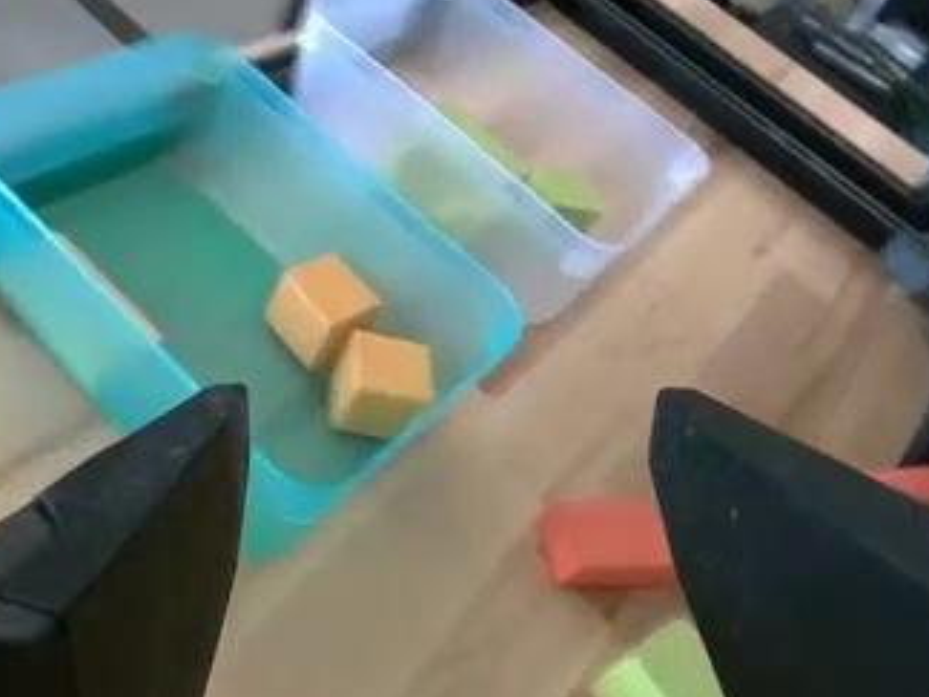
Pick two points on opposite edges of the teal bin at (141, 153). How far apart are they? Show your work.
Real span ~ 13.5 cm
Edges: (84, 382), (324, 136)
Span in the image = sqrt((324 - 84)**2 + (382 - 136)**2) = 344 px
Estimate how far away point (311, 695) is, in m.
0.289
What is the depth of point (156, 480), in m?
0.078
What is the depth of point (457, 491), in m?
0.362
